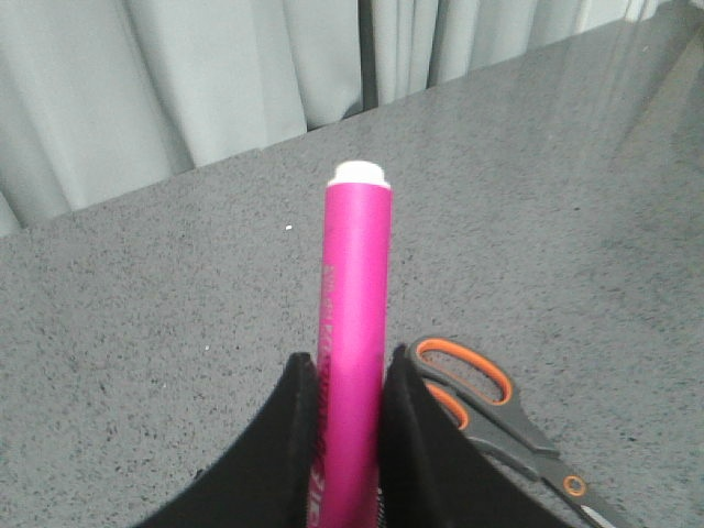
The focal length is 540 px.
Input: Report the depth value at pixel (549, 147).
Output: ~0.577 metres
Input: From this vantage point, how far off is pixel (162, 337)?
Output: ~0.368 metres
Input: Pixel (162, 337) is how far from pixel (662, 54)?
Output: ~0.778 metres
